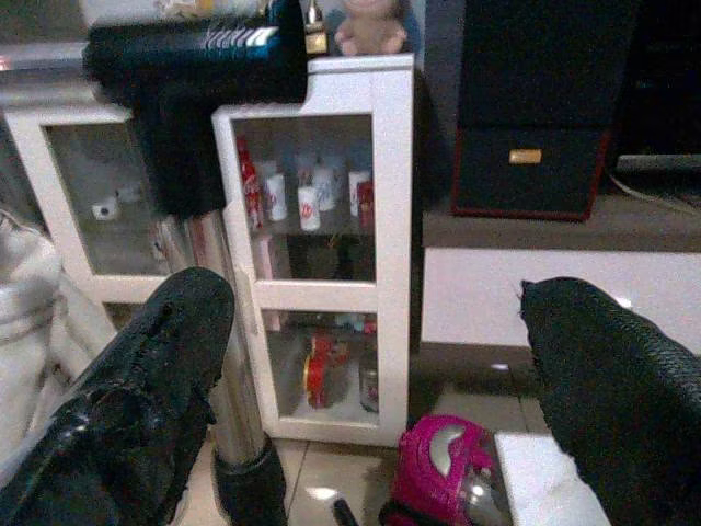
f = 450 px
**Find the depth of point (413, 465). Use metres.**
It's roughly 0.790 metres from the lens.

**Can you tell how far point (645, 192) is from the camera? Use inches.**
32.9 inches.

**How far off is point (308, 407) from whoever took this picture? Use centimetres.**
It's roughly 101.2 centimetres from the lens.

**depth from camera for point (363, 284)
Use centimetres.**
Roughly 82.1 centimetres.

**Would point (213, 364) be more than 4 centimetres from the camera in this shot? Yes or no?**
Yes

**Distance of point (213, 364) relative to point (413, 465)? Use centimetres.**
It's about 80.1 centimetres.

